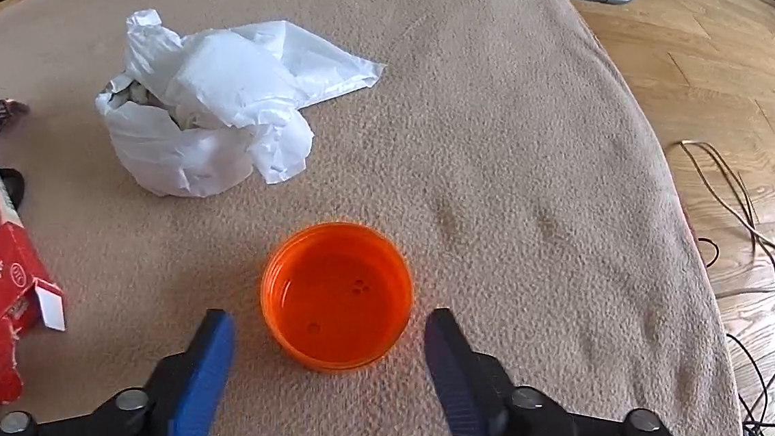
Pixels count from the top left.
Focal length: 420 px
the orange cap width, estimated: 4.8 cm.
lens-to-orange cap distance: 13.5 cm.
